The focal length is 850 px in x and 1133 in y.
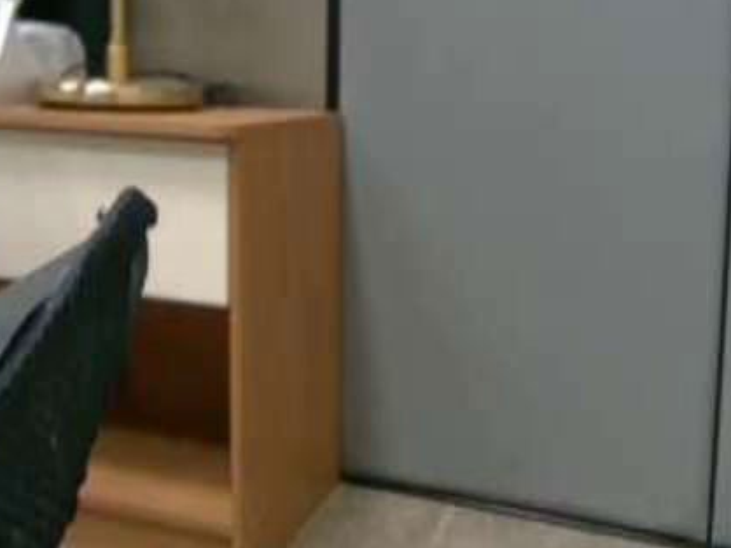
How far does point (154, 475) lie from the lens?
3.846 ft

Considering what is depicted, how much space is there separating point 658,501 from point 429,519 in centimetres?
32.2

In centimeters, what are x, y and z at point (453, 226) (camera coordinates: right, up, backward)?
(12.8, 5.1, -120.3)

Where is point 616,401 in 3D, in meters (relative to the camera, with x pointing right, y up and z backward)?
(0.345, -0.131, -1.142)

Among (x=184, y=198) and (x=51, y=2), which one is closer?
(x=184, y=198)

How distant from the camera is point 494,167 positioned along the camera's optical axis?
3.824 ft

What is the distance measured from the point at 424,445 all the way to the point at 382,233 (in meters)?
0.245

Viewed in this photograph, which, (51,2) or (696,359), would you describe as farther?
(51,2)

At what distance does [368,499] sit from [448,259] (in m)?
0.293

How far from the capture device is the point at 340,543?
116.7 centimetres

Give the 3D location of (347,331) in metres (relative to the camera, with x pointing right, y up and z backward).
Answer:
(-0.023, -0.064, -1.296)

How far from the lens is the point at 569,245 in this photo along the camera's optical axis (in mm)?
1137

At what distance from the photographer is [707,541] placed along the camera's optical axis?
111.7 centimetres

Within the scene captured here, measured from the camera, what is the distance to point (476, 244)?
1.194 metres

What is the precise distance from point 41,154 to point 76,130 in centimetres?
6.2

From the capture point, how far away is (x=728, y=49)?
1017mm

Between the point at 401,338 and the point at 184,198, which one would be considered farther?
the point at 401,338

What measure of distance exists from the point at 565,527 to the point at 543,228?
12.63 inches

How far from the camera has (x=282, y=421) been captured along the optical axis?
44.46 inches

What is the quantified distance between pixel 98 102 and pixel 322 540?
513 mm

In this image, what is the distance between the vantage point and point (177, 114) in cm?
108.5
